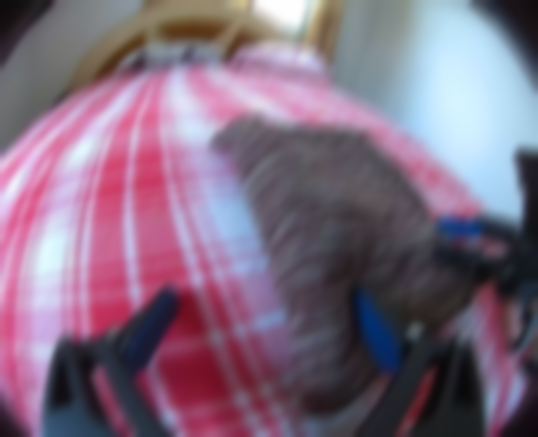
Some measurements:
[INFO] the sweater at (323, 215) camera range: 0.101 meters
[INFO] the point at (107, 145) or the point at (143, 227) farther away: the point at (107, 145)
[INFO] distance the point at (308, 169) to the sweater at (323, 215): 0.033 meters
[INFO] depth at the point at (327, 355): 0.081 meters
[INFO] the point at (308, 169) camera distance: 0.117 meters
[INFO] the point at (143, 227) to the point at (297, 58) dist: 1.315 meters
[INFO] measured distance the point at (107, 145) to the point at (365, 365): 0.346 meters
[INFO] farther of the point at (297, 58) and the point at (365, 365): the point at (297, 58)
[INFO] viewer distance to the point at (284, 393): 0.088 meters
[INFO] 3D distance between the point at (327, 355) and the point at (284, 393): 0.038 meters
